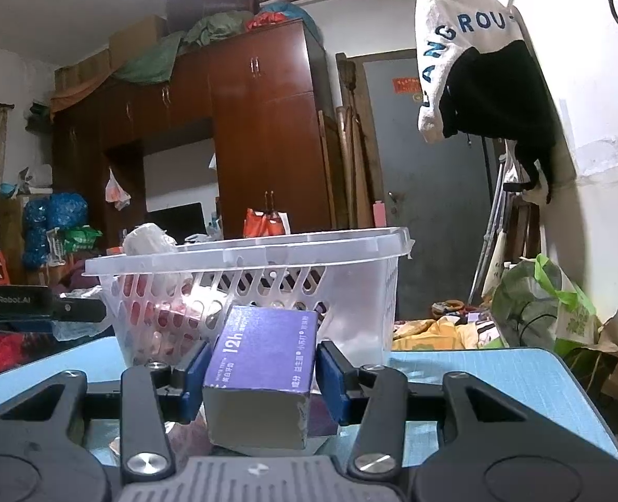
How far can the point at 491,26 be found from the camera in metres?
1.130

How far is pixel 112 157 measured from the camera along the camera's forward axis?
309.7cm

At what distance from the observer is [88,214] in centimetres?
309.0

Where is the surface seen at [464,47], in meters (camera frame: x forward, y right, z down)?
(1.070, 0.525, -0.657)

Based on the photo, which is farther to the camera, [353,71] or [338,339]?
[353,71]

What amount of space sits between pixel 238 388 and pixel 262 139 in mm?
2604

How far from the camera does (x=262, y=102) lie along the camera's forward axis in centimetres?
254.3

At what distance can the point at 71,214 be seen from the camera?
2.857 metres

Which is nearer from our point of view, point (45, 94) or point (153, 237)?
point (153, 237)

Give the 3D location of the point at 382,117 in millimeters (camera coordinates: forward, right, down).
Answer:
(2641, 538, -952)

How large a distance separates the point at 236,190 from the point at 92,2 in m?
2.378

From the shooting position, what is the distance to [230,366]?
116 mm

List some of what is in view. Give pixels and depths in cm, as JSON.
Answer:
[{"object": "purple box", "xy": [264, 358], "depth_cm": 11.9}]

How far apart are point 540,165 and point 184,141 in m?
2.801

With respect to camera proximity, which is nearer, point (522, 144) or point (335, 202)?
point (522, 144)

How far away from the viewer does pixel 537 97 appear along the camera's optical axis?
1057 mm

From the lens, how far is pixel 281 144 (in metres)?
2.535

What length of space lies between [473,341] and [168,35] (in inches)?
125.78
